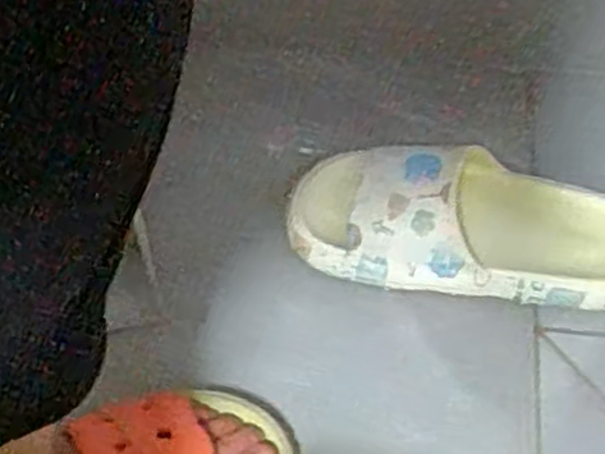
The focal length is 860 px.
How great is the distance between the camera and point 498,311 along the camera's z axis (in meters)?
0.62

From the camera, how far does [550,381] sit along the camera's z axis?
0.60 meters

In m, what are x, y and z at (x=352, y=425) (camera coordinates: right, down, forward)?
(0.034, 0.135, 0.577)

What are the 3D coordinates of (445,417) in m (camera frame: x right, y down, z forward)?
(0.098, 0.130, 0.583)

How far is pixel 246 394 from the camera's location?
1.906ft

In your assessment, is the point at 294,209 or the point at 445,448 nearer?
the point at 445,448

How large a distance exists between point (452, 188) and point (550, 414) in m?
0.17

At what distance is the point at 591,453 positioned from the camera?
1.871 feet

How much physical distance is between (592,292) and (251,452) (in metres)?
0.26

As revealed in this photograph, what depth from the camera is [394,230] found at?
0.60 meters

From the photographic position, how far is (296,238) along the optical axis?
63.2cm

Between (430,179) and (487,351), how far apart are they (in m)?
0.13

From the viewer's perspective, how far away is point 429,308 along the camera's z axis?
24.51 inches

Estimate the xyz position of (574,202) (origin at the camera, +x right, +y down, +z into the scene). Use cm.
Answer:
(19.1, -1.7, 61.5)

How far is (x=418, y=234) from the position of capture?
0.59m

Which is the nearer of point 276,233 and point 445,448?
point 445,448

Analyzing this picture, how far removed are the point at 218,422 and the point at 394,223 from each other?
182mm

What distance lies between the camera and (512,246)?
62.1 centimetres

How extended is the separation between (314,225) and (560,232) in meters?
0.17

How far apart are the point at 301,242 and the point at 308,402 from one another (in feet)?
0.39
